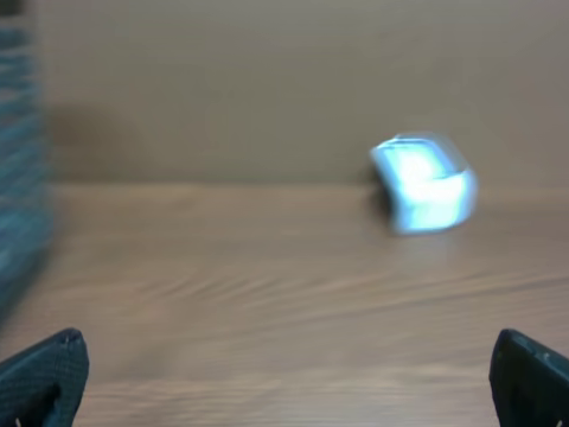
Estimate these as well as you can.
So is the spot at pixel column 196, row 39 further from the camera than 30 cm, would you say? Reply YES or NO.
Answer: YES
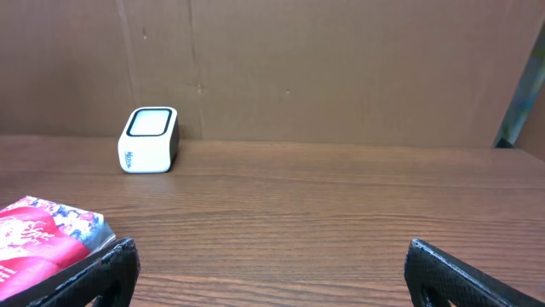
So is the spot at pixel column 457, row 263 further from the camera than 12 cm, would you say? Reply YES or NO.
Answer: NO
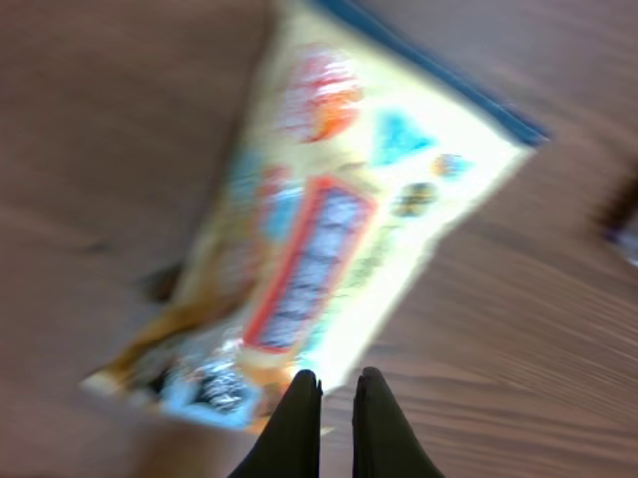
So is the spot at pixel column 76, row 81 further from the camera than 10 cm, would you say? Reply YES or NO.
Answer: YES
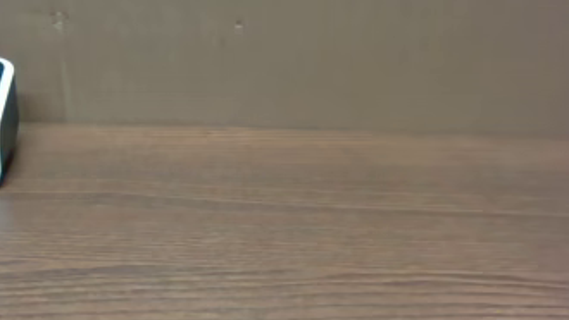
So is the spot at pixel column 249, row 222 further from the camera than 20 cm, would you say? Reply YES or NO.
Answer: YES
